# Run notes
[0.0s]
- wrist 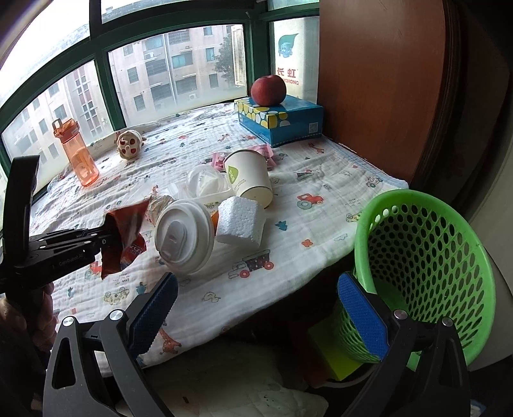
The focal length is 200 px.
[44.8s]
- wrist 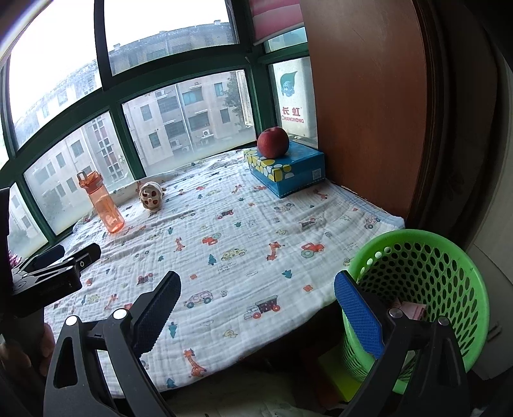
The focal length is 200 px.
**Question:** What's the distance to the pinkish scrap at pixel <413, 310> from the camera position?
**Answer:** Roughly 25.9 centimeters from the viewpoint.

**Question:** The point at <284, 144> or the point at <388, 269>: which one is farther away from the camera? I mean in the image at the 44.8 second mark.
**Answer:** The point at <284, 144>, it's more distant.

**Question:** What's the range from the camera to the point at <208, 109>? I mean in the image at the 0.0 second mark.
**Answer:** The camera is 69.3 centimeters from the point at <208, 109>.

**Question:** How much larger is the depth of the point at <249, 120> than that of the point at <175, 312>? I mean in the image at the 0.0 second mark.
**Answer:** The gap is 27.9 centimeters.

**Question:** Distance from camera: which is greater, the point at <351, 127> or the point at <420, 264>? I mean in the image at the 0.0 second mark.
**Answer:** The point at <351, 127>, it's more distant.

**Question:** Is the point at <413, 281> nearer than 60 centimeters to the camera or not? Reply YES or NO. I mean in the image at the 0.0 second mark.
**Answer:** YES

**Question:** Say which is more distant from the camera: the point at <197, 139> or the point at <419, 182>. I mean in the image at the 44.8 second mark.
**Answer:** It's the point at <197, 139>.

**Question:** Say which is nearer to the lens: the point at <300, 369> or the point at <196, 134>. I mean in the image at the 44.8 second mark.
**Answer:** I'd say the point at <300, 369>.

